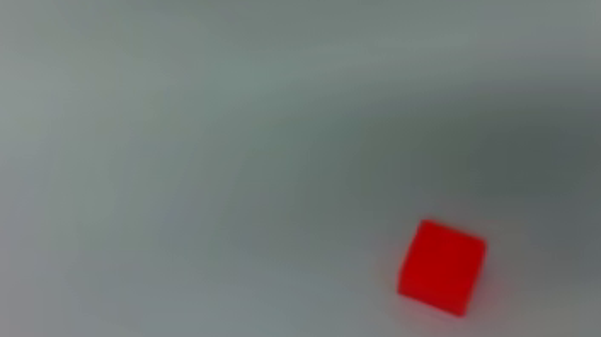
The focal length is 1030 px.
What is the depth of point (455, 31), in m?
0.273
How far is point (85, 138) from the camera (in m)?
0.258
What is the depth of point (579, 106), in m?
0.257
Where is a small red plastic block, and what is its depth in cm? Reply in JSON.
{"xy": [440, 274], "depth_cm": 22.2}
